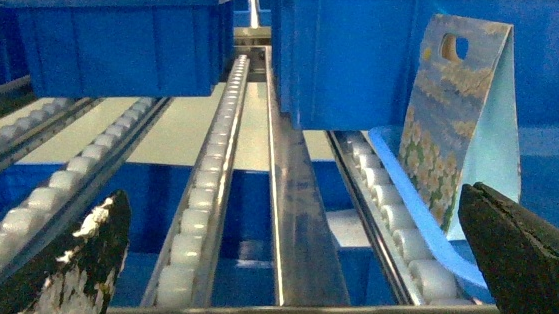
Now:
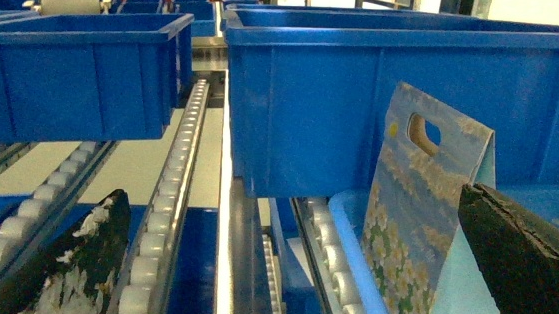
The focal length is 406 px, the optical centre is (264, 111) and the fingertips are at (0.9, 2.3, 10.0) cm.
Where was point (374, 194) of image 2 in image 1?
[409, 116]
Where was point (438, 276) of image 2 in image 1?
[464, 157]
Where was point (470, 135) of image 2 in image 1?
[493, 34]
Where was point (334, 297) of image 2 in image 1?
[373, 204]
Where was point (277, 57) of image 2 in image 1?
out of view
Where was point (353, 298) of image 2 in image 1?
[390, 200]
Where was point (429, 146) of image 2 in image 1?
[458, 60]
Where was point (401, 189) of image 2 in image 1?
[433, 101]
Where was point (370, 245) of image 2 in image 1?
[405, 162]
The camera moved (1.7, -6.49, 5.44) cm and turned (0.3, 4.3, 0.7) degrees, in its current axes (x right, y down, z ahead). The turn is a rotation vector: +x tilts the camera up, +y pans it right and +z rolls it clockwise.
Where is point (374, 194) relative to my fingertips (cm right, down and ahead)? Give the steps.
In image 1: (409, 116)
Lens distortion: small
With the camera's turn undone = (409, 116) rotated by (-0.3, -4.3, -0.7) degrees = (376, 116)
Shift in y = 116 − 194 = -78 px
Pixels from centre = 116 − 111 = 5 px
Depth = (focal length × move down − pixels from centre × move ahead) ÷ shift = (406 × (-6.49) − 5 × 5.44) ÷ (-78) = (-2634.94 − 27.2) ÷ (-78) = -2662.14 ÷ (-78) = 34.1 cm
Right of the camera = (x − centre x) × depth ÷ focal length = (374 − 264) × 34.1 ÷ 406 = 9.2 cm
Down from the camera = (y − centre y) × depth ÷ focal length = (194 − 111) × 34.1 ÷ 406 = 7.0 cm
Offset = (right, down, depth) − fingertips = (9.2, 7.0, 34.1) − (0.9, 2.3, 10.0) = (8.3, 4.7, 24.1) cm
Between the fingers? no
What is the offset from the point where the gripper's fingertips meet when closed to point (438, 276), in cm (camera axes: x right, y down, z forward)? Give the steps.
In image 1: (464, 157)
Lens distortion: small
With the camera's turn undone = (464, 157) rotated by (-0.3, -4.3, -0.7) degrees = (428, 155)
Shift in y = 155 − 276 = -121 px
Pixels from centre = 155 − 111 = 44 px
Depth = (focal length × move down − pixels from centre × move ahead) ÷ shift = (406 × (-6.49) − 44 × 5.44) ÷ (-121) = (-2634.94 − 239.36) ÷ (-121) = -2874.3 ÷ (-121) = 23.8 cm
Right of the camera ≈ 10.3 cm
Down from the camera ≈ 9.8 cm
Offset = (right, down, depth) − fingertips = (10.3, 9.8, 23.8) − (0.9, 2.3, 10.0) = (9.4, 7.5, 13.8) cm
Between the fingers? no
